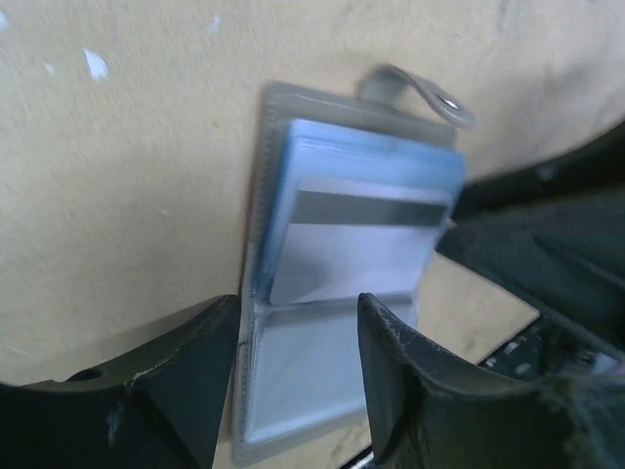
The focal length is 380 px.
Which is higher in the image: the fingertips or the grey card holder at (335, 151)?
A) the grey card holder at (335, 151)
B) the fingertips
A)
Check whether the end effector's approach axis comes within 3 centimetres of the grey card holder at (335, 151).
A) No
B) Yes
A)
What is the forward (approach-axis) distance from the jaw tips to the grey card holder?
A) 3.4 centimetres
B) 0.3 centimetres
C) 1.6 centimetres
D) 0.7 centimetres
A)
